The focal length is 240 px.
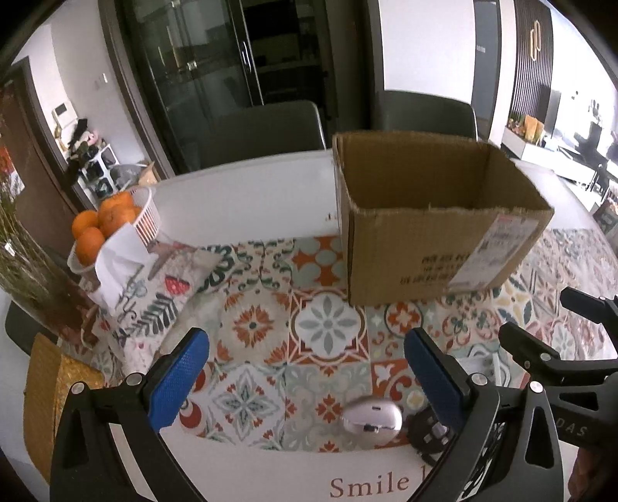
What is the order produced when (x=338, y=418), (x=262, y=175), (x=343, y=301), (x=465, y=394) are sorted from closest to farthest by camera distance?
(x=465, y=394) < (x=338, y=418) < (x=343, y=301) < (x=262, y=175)

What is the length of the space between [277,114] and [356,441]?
0.683 metres

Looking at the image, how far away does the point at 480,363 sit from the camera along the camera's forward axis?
0.209 metres

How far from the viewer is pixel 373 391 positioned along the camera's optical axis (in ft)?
0.720

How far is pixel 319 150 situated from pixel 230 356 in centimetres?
52.9

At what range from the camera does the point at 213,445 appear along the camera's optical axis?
0.194 metres

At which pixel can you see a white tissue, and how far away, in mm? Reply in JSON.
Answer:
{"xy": [120, 263], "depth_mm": 235}

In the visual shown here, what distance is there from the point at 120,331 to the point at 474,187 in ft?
1.786

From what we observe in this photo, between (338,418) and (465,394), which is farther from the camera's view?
(338,418)

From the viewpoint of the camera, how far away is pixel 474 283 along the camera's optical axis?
241mm

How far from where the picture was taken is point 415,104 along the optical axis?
1.896 feet

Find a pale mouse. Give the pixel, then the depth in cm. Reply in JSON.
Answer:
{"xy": [373, 419], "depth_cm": 17.8}

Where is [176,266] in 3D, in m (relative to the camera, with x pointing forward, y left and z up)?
(0.292, 0.178, -0.005)

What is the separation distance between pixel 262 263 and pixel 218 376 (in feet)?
0.562

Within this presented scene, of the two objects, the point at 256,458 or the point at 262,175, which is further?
the point at 262,175

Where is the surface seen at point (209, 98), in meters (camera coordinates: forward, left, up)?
(1.144, 0.611, 1.038)

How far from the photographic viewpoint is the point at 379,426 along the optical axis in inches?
6.84

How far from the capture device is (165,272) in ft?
0.924

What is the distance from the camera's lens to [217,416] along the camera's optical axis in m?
0.217

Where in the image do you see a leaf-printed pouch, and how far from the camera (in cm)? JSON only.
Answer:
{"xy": [158, 301], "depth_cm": 26.7}
